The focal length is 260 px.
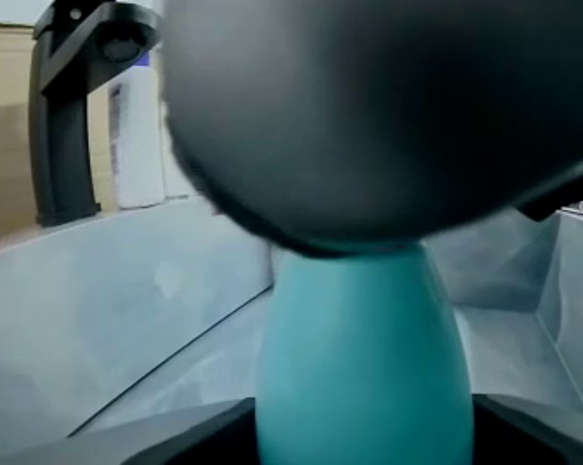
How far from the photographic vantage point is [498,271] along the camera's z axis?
0.214m

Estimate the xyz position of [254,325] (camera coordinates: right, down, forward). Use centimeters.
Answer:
(-4.1, 9.5, 26.8)

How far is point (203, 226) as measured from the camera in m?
0.258

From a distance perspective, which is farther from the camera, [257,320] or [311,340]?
[257,320]

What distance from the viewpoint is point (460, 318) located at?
0.218 meters

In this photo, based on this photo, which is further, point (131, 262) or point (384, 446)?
point (131, 262)

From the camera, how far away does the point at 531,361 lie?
0.140m

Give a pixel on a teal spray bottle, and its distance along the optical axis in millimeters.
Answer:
(365,417), 42 millimeters

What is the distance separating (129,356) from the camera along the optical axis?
18.7cm

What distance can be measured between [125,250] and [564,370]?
0.362m

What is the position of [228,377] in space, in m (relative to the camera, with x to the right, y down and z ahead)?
(-0.055, 0.112, 0.194)

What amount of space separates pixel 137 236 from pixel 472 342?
0.292 metres

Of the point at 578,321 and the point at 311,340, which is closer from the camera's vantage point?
the point at 311,340

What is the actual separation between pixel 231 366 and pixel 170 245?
113 millimetres

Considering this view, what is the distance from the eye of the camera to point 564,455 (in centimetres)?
1.8

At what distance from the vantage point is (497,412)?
0.127 ft

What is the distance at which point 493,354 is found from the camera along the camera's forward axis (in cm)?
16.0
